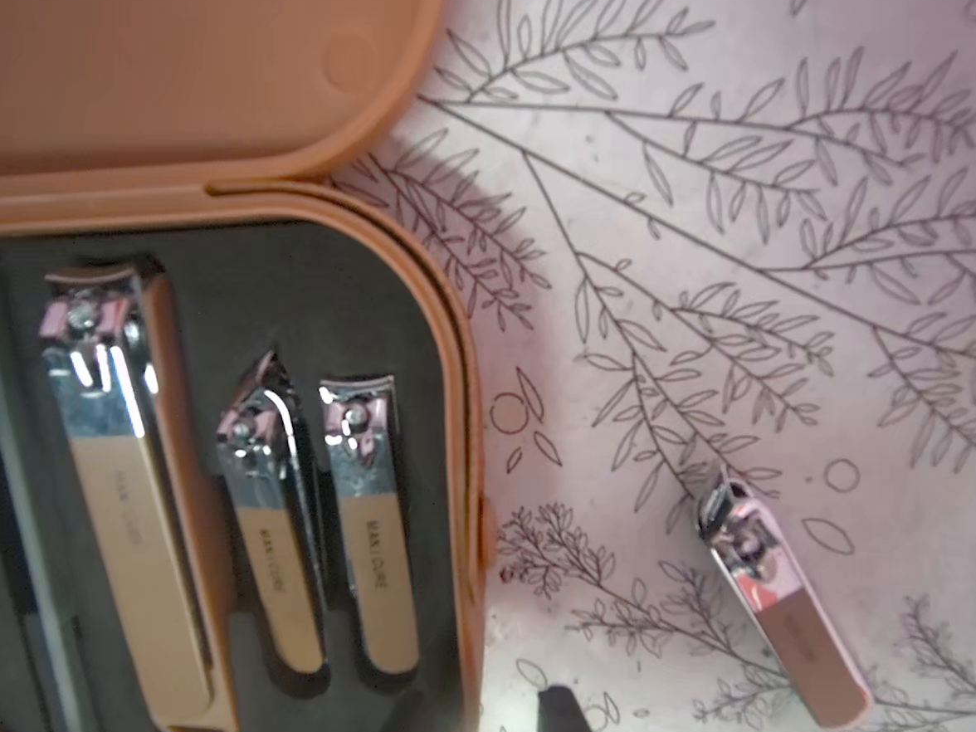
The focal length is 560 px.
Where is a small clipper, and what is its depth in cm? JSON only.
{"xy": [742, 534], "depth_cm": 9.7}
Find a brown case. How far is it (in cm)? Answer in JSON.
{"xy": [45, 78], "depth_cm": 8.9}
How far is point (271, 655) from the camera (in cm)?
10.5
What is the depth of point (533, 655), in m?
0.117
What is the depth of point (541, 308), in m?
0.101
